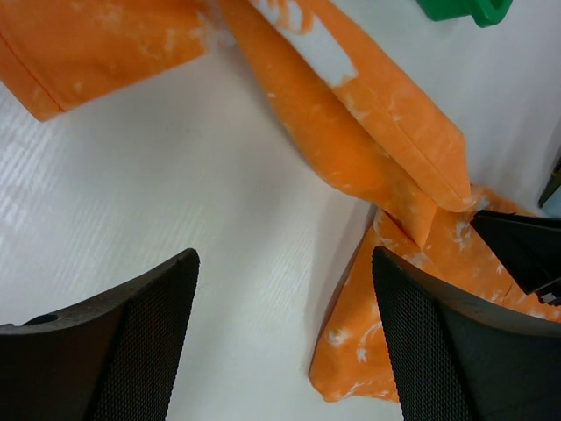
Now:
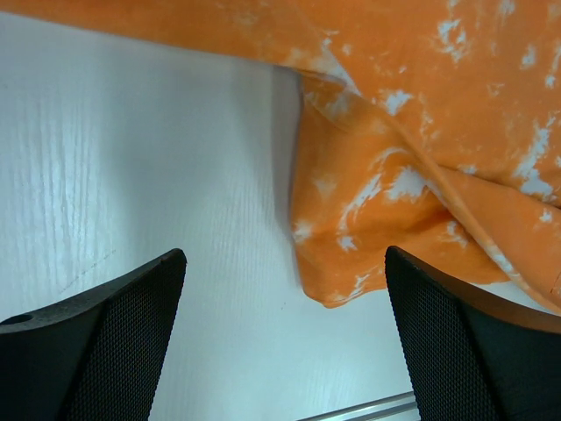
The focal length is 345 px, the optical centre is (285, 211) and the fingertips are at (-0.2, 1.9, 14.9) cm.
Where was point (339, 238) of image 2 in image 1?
[358, 348]
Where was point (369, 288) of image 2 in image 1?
[356, 393]
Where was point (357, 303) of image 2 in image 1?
[344, 403]
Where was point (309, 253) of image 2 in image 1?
[338, 356]
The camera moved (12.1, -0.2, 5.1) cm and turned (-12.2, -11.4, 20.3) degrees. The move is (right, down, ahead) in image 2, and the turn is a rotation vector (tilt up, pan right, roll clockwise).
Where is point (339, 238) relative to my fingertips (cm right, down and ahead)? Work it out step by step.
In image 1: (358, 348)
Lens distortion: small
Corrected for the turn = (358, 348) rotated by (12.2, 11.4, -20.3) degrees = (459, 231)
Disparity in x = 459 - 339 = 120 px
Pixels from centre = 459 - 285 = 174 px
Depth = (focal length * move right - pixels from centre * move ahead) / disparity = (345 * 12.1 - 174 * 5.1) / 120 = (4174.5 - 887.4) / 120 = 3287.1 / 120 = 27.4 cm
Right of the camera = (x - centre x) * depth / focal length = (339 - 285) * 27.4 / 345 = 4.3 cm
Down from the camera = (y - centre y) * depth / focal length = (238 - 211) * 27.4 / 345 = 2.1 cm
From the fingertips = (right, down, depth) - fingertips = (4.3, 2.1, 27.4) - (-0.2, 1.9, 14.9) = (4.5, 0.2, 12.5) cm
Would the fingertips close on that exact spot? no
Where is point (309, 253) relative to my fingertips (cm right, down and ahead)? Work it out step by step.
In image 1: (338, 356)
Lens distortion: small
Corrected for the turn = (338, 356) rotated by (12.2, 11.4, -20.3) degrees = (441, 244)
Disparity in x = 441 - 309 = 132 px
Pixels from centre = 441 - 285 = 156 px
Depth = (focal length * move right - pixels from centre * move ahead) / disparity = (345 * 12.1 - 156 * 5.1) / 132 = (4174.5 - 795.6) / 132 = 3378.9 / 132 = 25.6 cm
Right of the camera = (x - centre x) * depth / focal length = (309 - 285) * 25.6 / 345 = 1.8 cm
Down from the camera = (y - centre y) * depth / focal length = (253 - 211) * 25.6 / 345 = 3.1 cm
From the fingertips = (right, down, depth) - fingertips = (1.8, 3.1, 25.6) - (-0.2, 1.9, 14.9) = (2.0, 1.2, 10.7) cm
Would the fingertips close on that exact spot? no
